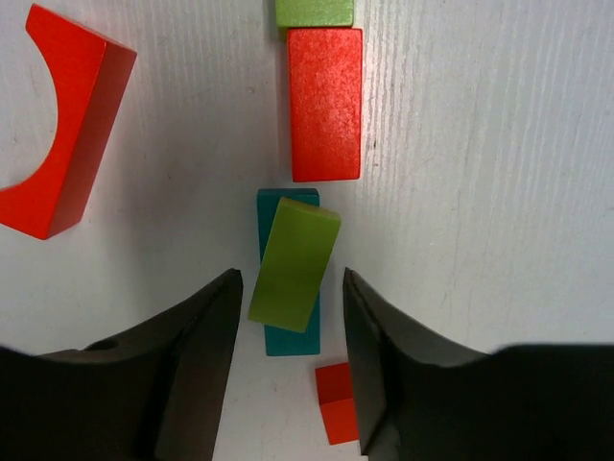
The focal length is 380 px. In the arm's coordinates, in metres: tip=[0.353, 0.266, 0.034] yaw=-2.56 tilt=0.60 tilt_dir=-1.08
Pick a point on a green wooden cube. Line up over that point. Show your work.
Green wooden cube: pixel (303, 234)
Where the gripper would land: (291, 278)
Error right in the image: about 0.005 m
Error up in the image: about 0.018 m
Image right, in the arm's axes = (cos(yaw), sin(yaw)) = (cos(-2.56), sin(-2.56)) = (-0.836, -0.549)
Image up, in the arm's axes = (-sin(yaw), cos(yaw)) = (0.549, -0.836)
Move = error right * image right + error up * image up = 0.005 * (-0.836, -0.549) + 0.018 * (0.549, -0.836) = (0.006, -0.018) m
New position = tip + move = (0.353, 0.266) + (0.006, -0.018) = (0.359, 0.248) m
Length of the move = sqrt(0.006^2 + (-0.018)^2) = 0.019 m
Lined up before the move (within 0.02 m)? 0.019 < 0.02, so yes
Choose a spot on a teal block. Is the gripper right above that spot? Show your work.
Teal block: pixel (284, 343)
Where the gripper would land: (291, 278)
Error right in the image: about -0.003 m
Error up in the image: about -0.037 m
Image right, in the arm's axes = (cos(yaw), sin(yaw)) = (cos(-2.56), sin(-2.56)) = (-0.836, -0.549)
Image up, in the arm's axes = (-sin(yaw), cos(yaw)) = (0.549, -0.836)
Move = error right * image right + error up * image up = -0.003 * (-0.836, -0.549) + (-0.037) * (0.549, -0.836) = (-0.018, 0.033) m
New position = tip + move = (0.353, 0.266) + (-0.018, 0.033) = (0.335, 0.299) m
Length of the move = sqrt((-0.018)^2 + 0.033^2) = 0.038 m
Lined up (within 0.02 m)? 0.038 >= 0.02, so no
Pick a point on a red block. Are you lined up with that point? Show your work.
Red block: pixel (324, 57)
Where the gripper would land: (291, 278)
Error right in the image: about 0.011 m
Error up in the image: about 0.080 m
Image right, in the arm's axes = (cos(yaw), sin(yaw)) = (cos(-2.56), sin(-2.56)) = (-0.836, -0.549)
Image up, in the arm's axes = (-sin(yaw), cos(yaw)) = (0.549, -0.836)
Move = error right * image right + error up * image up = 0.011 * (-0.836, -0.549) + 0.080 * (0.549, -0.836) = (0.035, -0.073) m
New position = tip + move = (0.353, 0.266) + (0.035, -0.073) = (0.388, 0.193) m
Length of the move = sqrt(0.035^2 + (-0.073)^2) = 0.081 m
Lined up (within 0.02 m)? 0.081 >= 0.02, so no
